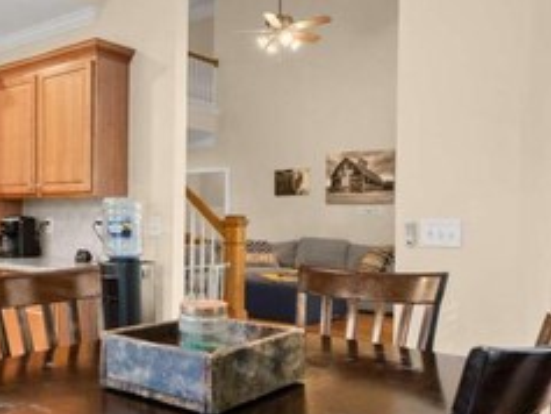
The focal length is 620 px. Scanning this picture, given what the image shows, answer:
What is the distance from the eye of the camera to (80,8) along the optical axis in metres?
4.22

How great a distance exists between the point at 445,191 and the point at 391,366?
1.50 metres

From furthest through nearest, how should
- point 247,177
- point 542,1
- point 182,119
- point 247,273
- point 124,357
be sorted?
point 247,177, point 247,273, point 182,119, point 542,1, point 124,357

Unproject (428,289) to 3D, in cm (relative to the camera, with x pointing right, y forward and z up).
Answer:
(42, 195, -25)

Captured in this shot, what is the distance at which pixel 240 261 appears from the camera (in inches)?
199

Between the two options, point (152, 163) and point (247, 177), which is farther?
point (247, 177)

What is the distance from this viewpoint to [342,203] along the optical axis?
8.16 metres

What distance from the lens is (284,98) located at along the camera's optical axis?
8.70m

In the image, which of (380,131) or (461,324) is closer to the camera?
(461,324)

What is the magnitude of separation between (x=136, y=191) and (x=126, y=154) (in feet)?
0.89

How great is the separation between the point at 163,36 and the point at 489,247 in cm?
230

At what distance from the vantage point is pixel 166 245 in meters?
3.87

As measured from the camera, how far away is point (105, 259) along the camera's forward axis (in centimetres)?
388

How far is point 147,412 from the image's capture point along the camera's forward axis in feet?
3.57

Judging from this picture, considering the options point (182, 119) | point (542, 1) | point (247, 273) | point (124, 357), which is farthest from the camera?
point (247, 273)

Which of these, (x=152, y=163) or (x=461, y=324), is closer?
(x=461, y=324)

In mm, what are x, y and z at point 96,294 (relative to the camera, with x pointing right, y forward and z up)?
(-544, 1773, -263)

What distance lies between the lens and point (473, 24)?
2.91 m

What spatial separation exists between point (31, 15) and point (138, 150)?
1.35m

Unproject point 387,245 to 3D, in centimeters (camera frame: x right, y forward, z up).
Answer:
(122, 775, -47)

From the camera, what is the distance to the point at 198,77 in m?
7.57

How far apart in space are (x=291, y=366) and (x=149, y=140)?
2.93 m

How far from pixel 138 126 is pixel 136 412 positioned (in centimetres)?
317
